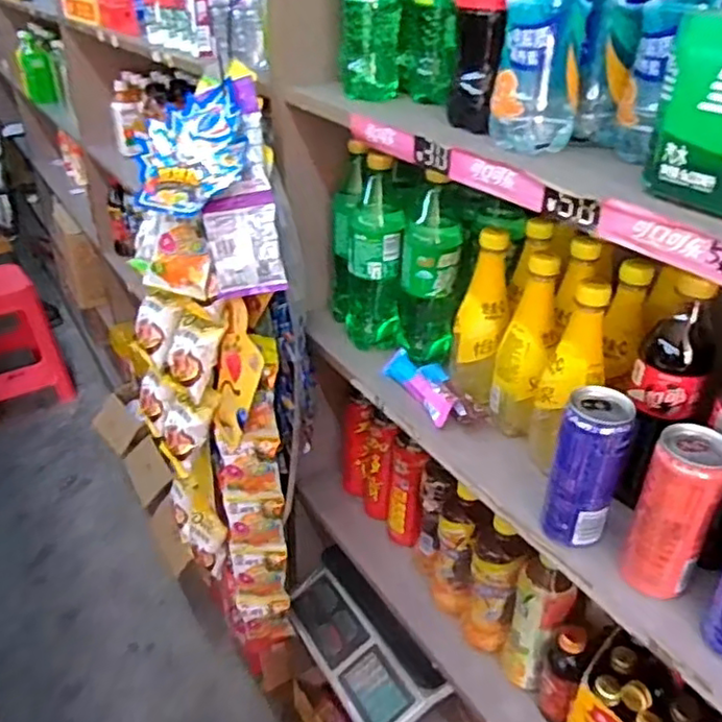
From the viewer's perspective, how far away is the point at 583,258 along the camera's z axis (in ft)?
2.272

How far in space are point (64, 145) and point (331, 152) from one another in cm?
193.2

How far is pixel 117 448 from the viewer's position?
6.658 feet

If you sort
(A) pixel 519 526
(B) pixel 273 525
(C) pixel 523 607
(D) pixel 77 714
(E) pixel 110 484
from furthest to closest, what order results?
(E) pixel 110 484 > (D) pixel 77 714 > (B) pixel 273 525 > (C) pixel 523 607 > (A) pixel 519 526

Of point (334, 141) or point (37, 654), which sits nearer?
point (334, 141)

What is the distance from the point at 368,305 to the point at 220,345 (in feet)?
0.681

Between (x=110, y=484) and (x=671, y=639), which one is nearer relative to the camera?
(x=671, y=639)

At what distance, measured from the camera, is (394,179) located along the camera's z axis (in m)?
0.882

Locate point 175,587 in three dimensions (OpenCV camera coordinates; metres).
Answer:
(-0.479, 0.587, 1.720)

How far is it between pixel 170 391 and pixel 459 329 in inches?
18.12

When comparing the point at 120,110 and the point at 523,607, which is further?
the point at 120,110

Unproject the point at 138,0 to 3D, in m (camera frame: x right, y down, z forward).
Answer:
(-0.406, -0.658, 1.210)

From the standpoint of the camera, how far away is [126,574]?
181.3 cm

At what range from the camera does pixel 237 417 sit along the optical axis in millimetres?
890

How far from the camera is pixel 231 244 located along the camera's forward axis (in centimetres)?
81.2

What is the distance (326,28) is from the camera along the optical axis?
0.795 meters

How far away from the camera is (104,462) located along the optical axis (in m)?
2.086

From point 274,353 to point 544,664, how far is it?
1.687ft

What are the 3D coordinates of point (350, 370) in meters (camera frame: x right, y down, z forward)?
(-0.014, 0.013, 0.850)

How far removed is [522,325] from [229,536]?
24.97 inches

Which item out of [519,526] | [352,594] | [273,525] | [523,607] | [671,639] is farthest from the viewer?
[352,594]

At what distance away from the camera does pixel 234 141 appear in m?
0.790

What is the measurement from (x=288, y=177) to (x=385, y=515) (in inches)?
20.78
